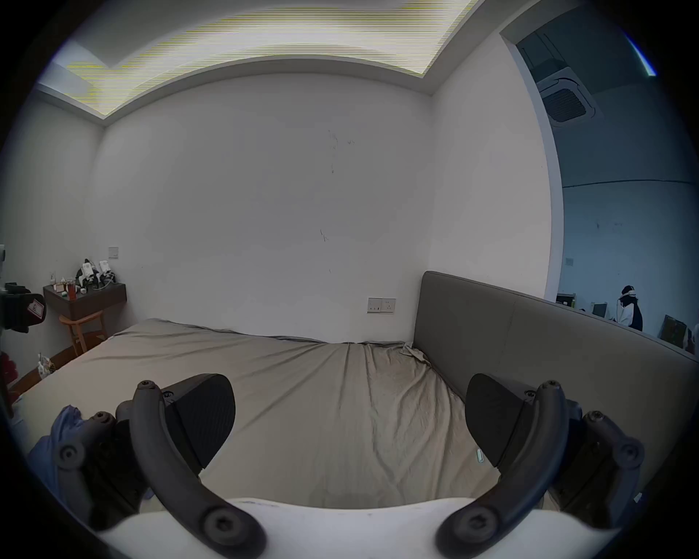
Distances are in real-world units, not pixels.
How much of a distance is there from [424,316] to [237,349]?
1.107 metres

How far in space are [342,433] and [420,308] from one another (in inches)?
35.78

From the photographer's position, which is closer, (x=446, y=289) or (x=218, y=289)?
(x=446, y=289)

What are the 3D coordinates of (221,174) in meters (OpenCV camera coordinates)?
(-0.797, -0.658, 1.030)

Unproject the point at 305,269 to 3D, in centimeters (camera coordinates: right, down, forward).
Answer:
(-25.9, -6.2, 119.6)

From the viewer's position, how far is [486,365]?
0.628 m

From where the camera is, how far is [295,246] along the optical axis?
1.168m

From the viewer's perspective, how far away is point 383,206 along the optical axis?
1.195m

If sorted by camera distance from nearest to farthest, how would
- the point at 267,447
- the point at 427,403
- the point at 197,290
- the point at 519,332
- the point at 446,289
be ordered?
the point at 267,447, the point at 519,332, the point at 427,403, the point at 446,289, the point at 197,290

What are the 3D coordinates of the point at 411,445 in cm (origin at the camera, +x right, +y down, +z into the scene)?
(20.0, 53.4, 51.0)

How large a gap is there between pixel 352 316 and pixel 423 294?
46.5cm

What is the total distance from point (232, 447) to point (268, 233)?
105.8cm

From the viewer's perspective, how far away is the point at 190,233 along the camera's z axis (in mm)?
1057

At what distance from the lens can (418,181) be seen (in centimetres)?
119.3

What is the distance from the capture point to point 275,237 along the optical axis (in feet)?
3.753

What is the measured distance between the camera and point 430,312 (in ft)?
3.701

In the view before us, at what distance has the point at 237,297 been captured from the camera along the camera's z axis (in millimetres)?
1166

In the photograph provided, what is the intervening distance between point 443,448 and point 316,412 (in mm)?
463

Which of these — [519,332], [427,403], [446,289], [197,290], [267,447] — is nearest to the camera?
[267,447]

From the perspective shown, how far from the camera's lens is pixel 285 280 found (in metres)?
1.189

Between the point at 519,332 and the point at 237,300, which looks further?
the point at 237,300

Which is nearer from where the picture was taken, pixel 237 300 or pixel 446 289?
pixel 446 289

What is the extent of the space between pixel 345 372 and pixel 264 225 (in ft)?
3.036
